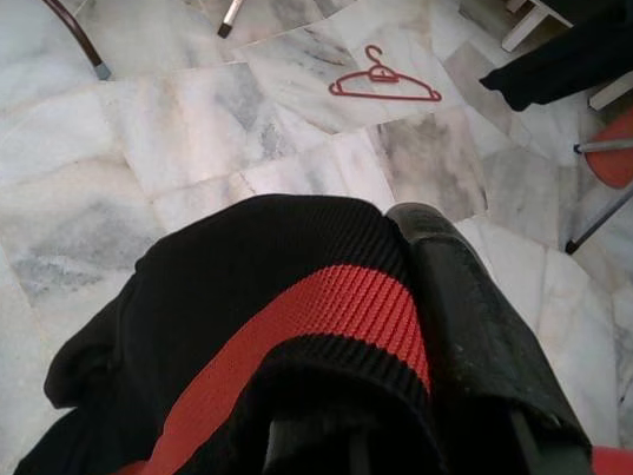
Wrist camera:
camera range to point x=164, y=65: 999 mm
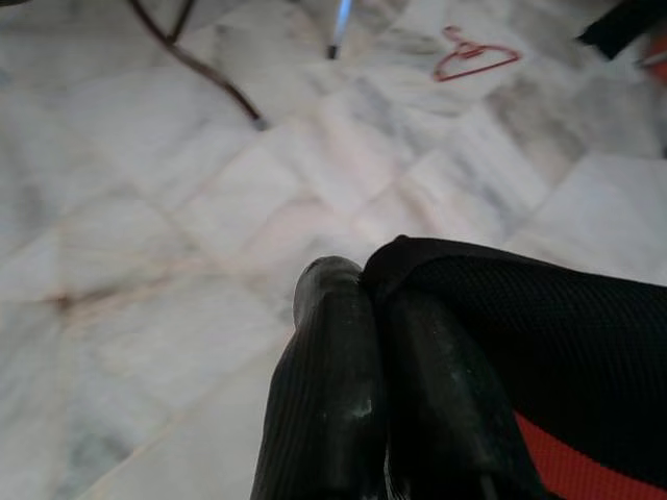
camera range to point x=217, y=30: 974 mm
